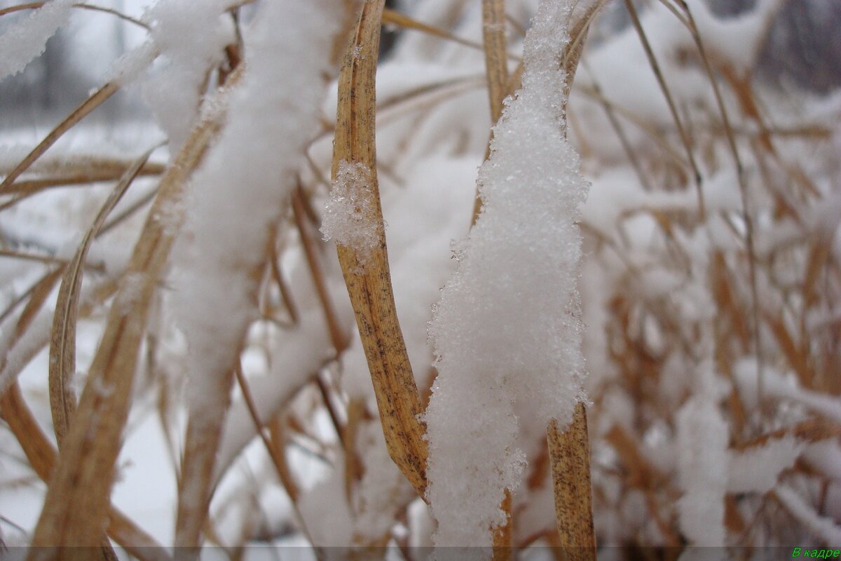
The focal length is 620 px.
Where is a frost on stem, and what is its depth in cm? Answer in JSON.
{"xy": [352, 211], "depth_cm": 14.1}
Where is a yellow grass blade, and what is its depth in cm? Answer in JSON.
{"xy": [71, 313], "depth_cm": 15.1}
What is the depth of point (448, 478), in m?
0.138
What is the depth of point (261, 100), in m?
0.156
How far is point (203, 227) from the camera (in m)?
0.153
